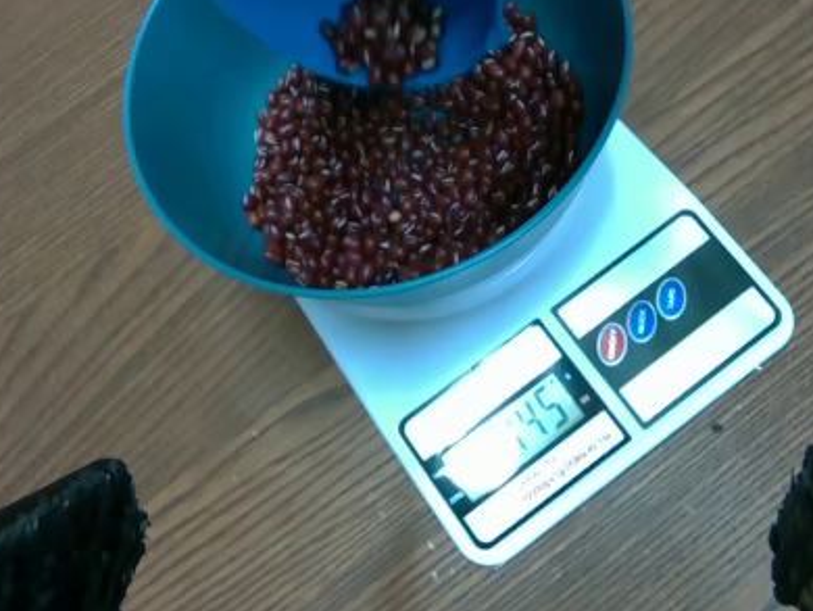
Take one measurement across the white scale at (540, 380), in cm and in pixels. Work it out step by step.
Actual span ≈ 15.2 cm
Edges: (388, 440), (716, 222)
Apparent span = √((716 − 388)² + (440 − 222)²) = 394 px
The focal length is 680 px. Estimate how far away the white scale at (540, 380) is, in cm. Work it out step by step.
Distance = focal length × actual span ÷ apparent span = 680 × 15.2 ÷ 394 = 26.2 cm
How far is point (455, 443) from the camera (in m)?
0.25
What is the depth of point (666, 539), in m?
0.25
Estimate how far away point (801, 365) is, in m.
0.26
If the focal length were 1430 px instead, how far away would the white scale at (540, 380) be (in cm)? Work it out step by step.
Distance = focal length × actual span ÷ apparent span = 1430 × 15.2 ÷ 394 = 55.2 cm
